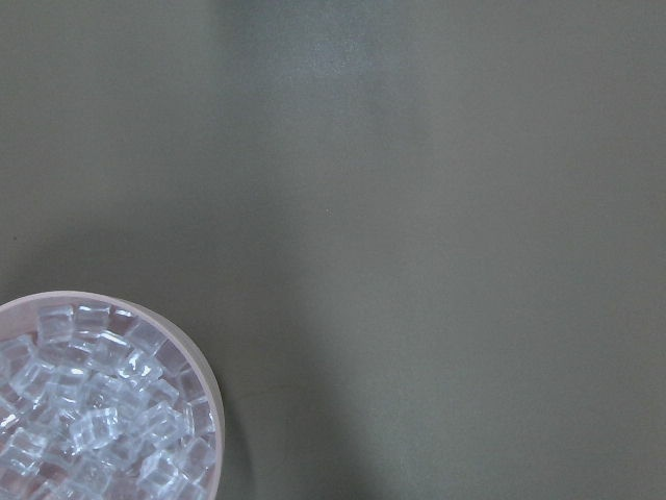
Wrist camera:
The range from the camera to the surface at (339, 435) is 0.394 metres.
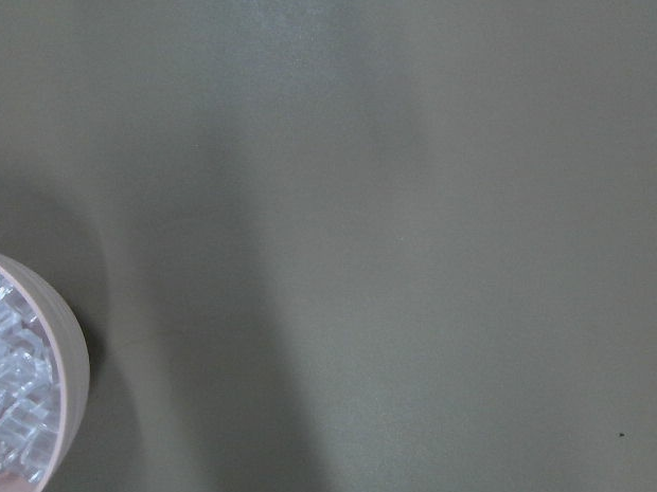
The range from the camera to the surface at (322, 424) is 0.385 metres.
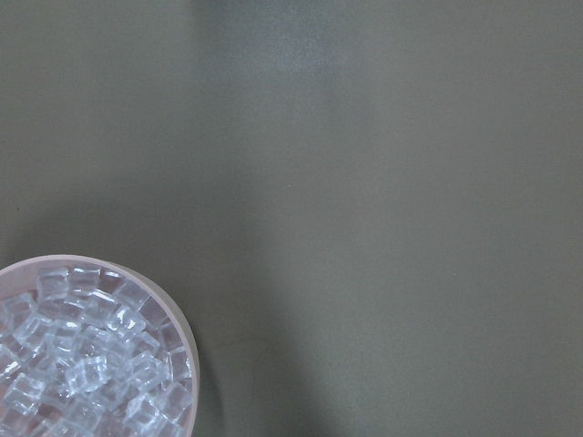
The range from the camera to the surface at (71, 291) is 0.345 metres.
